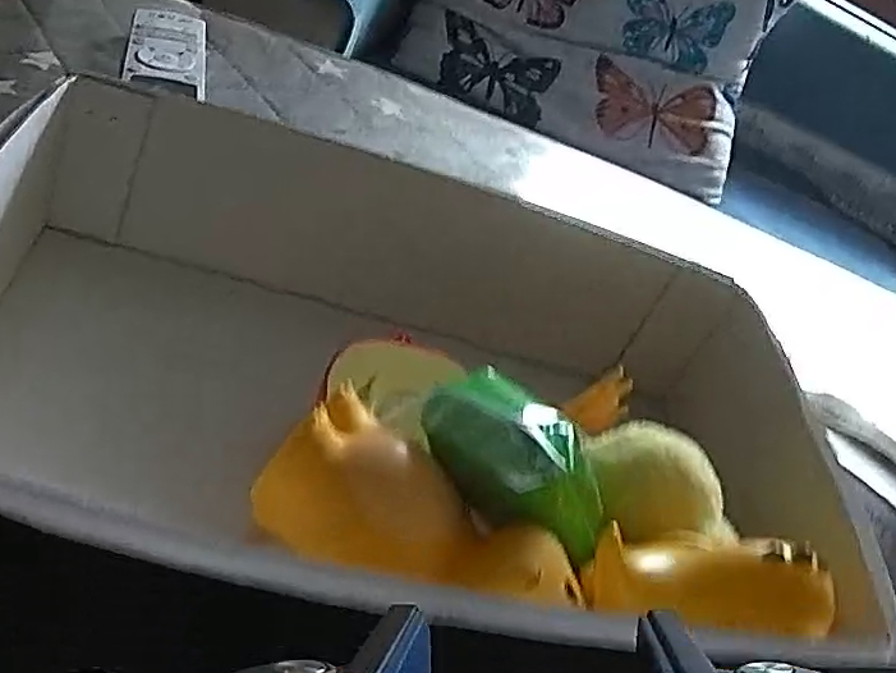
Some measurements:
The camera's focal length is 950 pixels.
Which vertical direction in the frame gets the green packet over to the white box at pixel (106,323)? up
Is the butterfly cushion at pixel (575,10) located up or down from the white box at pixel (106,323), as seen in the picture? up
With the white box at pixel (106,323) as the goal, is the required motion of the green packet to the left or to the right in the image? left
